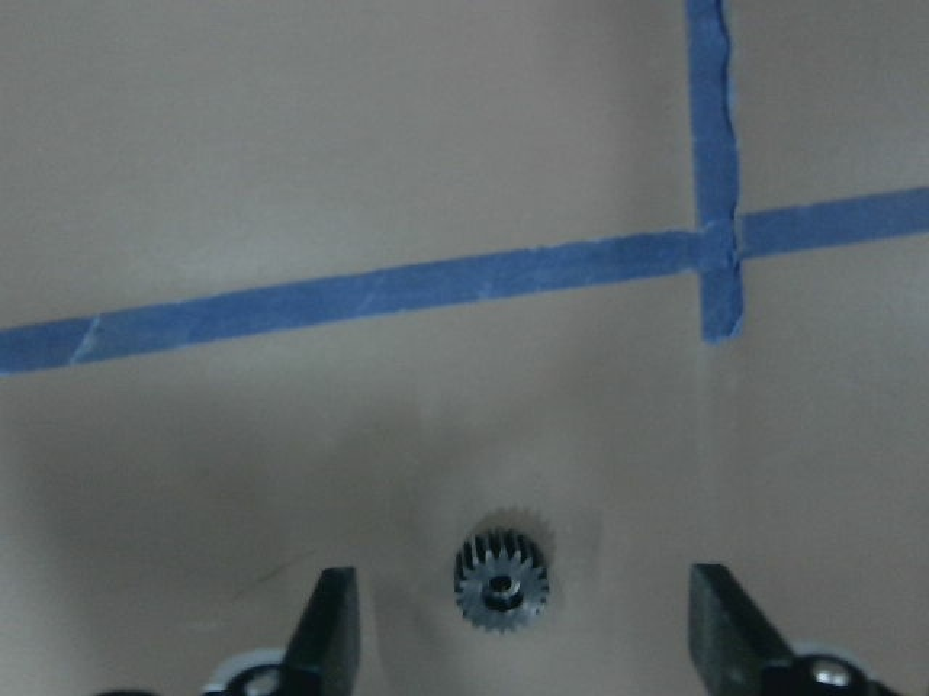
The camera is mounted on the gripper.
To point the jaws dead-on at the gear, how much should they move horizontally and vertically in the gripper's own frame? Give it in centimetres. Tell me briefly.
0.5 centimetres left and 0.4 centimetres up.
